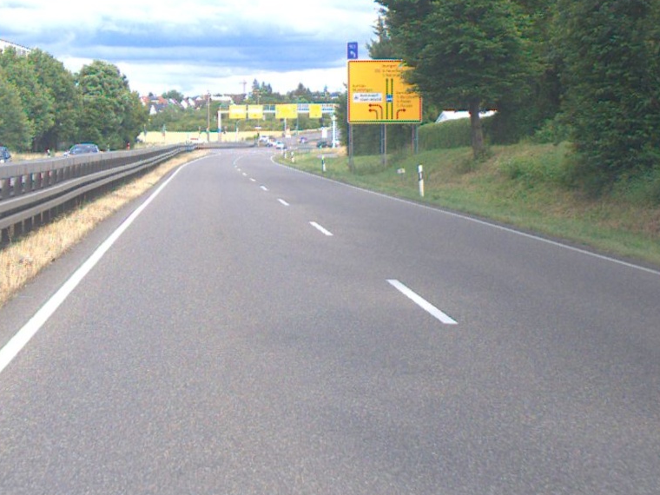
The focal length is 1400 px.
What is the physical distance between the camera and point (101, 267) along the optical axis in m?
17.0

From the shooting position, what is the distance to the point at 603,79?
3552cm

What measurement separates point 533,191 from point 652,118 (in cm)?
860

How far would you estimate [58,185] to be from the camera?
25.7 m

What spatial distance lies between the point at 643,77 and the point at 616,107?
96cm

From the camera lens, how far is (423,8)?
53829 mm

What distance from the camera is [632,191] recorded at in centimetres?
3415

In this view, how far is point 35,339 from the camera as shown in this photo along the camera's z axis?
35.7 ft

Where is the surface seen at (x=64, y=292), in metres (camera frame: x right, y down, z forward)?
(-2.70, 0.44, 14.19)

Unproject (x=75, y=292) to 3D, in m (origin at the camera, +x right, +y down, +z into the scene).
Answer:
(-2.62, 0.44, 14.35)

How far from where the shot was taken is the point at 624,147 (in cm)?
3524

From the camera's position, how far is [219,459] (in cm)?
688

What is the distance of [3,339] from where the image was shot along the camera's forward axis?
10.8 m

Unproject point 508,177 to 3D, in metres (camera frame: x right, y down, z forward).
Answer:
(6.10, -2.32, 48.68)
